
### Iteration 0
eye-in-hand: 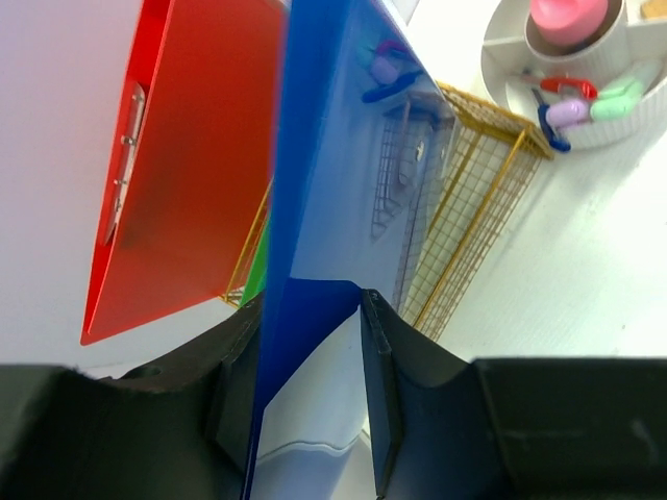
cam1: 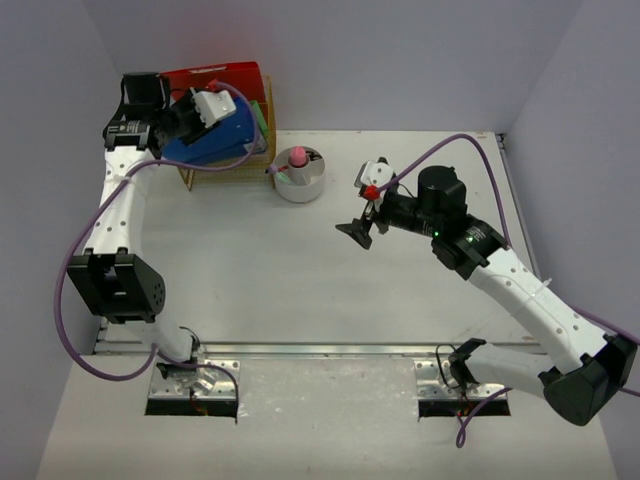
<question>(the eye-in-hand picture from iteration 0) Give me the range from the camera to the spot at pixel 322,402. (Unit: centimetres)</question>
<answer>13.9 centimetres.</answer>
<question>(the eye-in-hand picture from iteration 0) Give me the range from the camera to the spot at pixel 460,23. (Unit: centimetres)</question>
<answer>45.5 centimetres.</answer>

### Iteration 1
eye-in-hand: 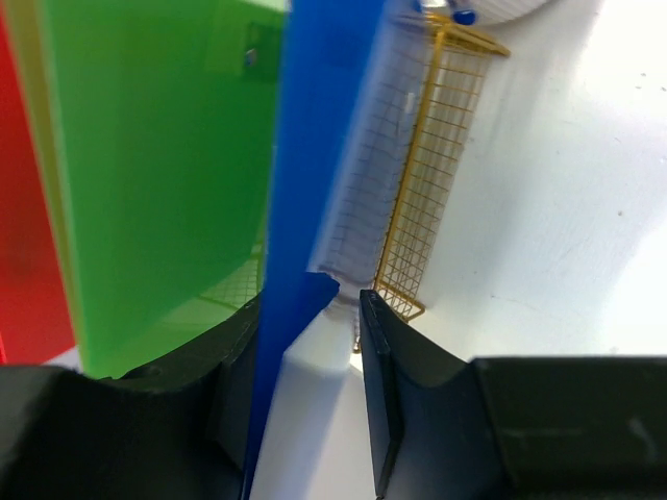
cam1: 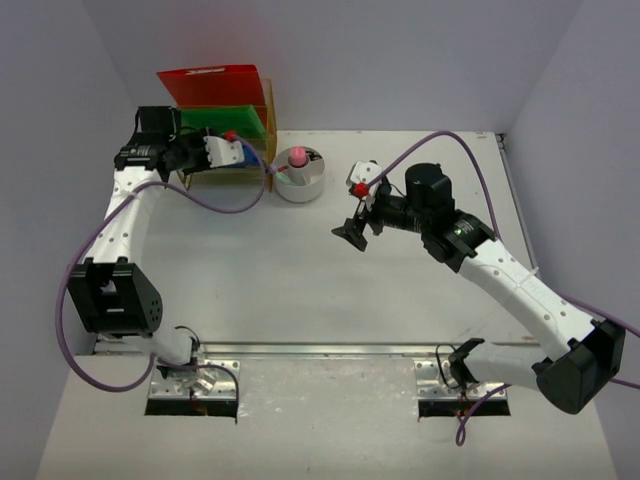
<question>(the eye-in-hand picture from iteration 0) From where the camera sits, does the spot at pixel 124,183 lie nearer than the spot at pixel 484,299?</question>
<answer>Yes.</answer>
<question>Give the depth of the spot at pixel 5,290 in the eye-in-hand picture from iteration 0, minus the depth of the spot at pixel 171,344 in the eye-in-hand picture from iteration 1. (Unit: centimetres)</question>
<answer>14.4 centimetres.</answer>
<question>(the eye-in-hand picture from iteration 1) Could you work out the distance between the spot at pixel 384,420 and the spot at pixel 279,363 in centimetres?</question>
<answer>3.7 centimetres.</answer>
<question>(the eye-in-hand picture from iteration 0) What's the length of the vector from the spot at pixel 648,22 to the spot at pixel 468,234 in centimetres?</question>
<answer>20.7 centimetres.</answer>
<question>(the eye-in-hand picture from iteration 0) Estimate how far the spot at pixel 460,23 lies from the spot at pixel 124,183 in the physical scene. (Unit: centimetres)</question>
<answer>41.2 centimetres.</answer>
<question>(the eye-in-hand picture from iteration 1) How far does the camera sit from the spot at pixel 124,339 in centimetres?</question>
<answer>17.6 centimetres.</answer>
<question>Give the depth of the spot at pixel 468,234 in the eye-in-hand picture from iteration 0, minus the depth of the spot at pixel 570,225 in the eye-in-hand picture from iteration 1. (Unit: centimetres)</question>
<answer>8.8 centimetres.</answer>
